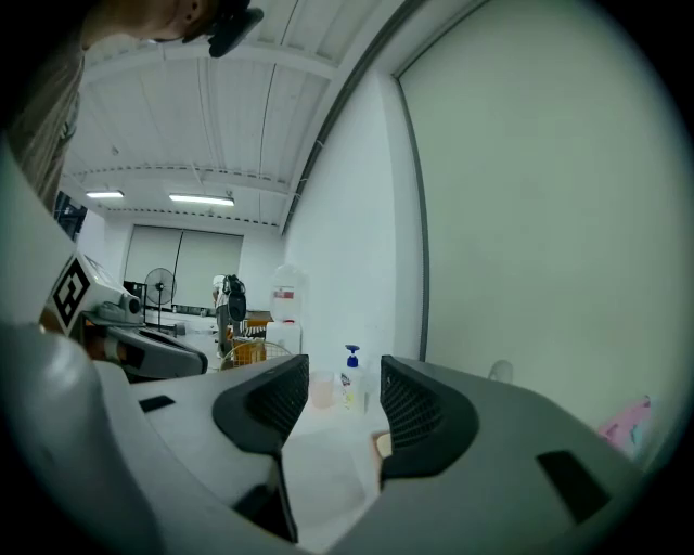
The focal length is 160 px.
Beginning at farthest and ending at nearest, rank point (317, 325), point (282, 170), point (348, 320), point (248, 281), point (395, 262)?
point (248, 281)
point (282, 170)
point (317, 325)
point (348, 320)
point (395, 262)

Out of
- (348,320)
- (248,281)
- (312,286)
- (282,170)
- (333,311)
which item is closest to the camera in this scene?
(348,320)

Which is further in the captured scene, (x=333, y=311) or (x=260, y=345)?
(x=260, y=345)

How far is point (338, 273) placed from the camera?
30.76 inches

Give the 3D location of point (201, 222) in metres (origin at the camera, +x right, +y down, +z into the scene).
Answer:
(-3.951, -1.425, 3.443)

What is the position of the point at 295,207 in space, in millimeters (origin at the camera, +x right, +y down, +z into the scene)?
(-1025, -1350, 3039)

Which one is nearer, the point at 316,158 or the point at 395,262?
the point at 395,262

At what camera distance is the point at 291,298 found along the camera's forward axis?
1.376 meters

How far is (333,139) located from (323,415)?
1.846 metres

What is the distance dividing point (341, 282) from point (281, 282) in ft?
2.736

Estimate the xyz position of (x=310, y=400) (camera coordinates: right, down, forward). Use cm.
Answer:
(-11.6, 40.1, 44.1)

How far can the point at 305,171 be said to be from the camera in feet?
7.104

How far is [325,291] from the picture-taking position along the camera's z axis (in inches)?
36.31

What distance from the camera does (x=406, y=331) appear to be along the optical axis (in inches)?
16.99

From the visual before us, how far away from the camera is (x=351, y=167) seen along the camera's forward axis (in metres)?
0.782

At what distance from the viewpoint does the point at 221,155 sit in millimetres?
1680

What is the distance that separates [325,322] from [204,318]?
4.300m

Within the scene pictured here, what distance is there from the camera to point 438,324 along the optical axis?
1.491 feet

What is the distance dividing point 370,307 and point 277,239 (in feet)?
14.472

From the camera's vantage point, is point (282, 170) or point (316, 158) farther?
point (282, 170)

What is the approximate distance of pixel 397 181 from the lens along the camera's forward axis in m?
0.482

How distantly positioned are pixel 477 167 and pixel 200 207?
4.928m

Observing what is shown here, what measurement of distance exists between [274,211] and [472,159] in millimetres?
3943
